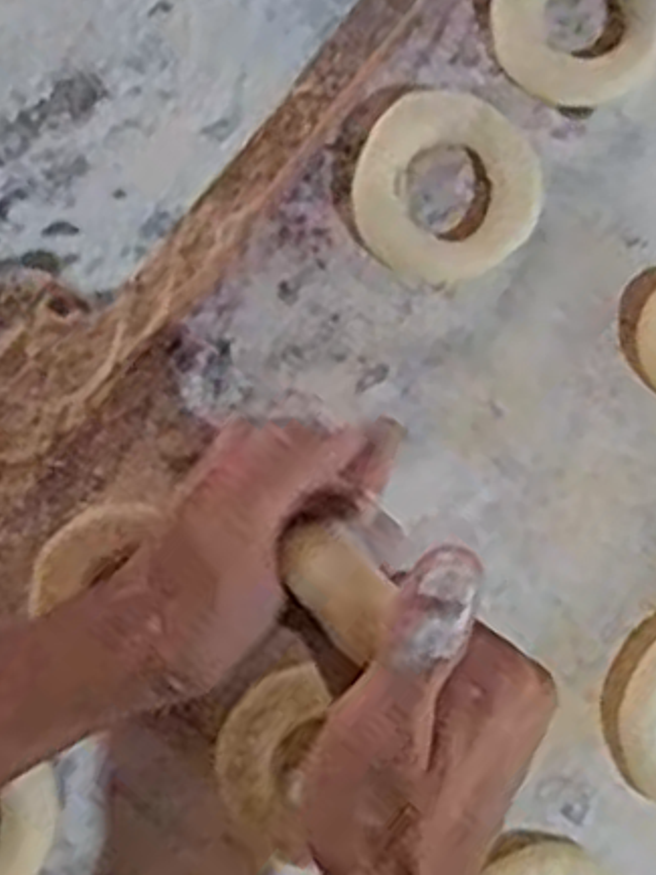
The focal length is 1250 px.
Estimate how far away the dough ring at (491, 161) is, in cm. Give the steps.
Edges: (445, 90), (445, 288)
True size ≈ 8.0 cm
Size in pixels = 288 - 90 = 198 px
Depth = focal length × true size / size in pixels = 1250 × 8.0 / 198 = 50.5 cm
